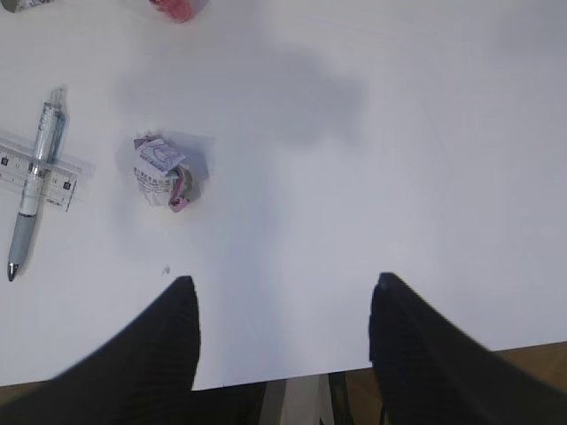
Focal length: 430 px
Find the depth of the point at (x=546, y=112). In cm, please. 28.9 centimetres
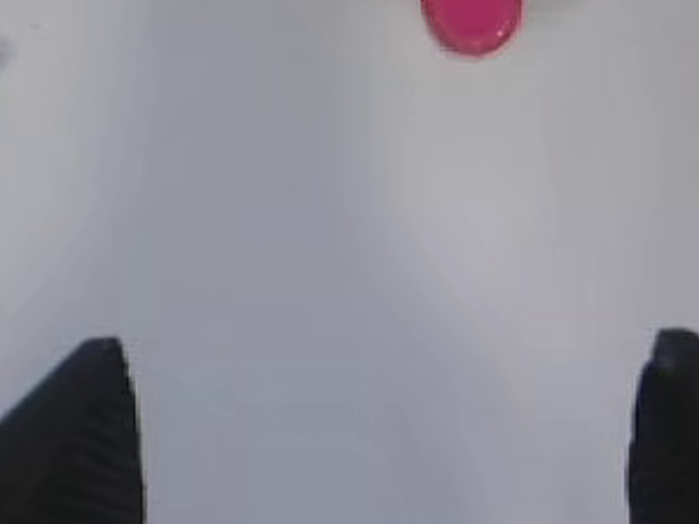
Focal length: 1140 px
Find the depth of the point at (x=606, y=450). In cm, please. 27.3 centimetres
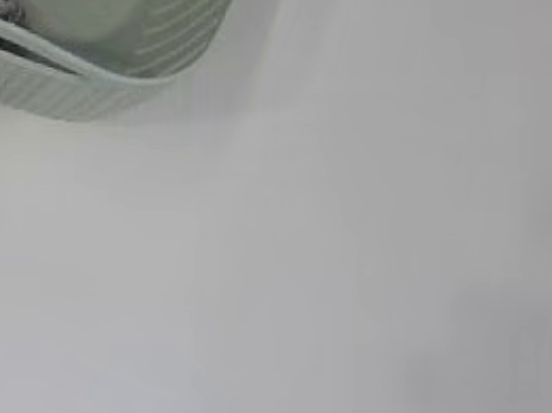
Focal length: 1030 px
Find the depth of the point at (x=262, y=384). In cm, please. 44.9 centimetres
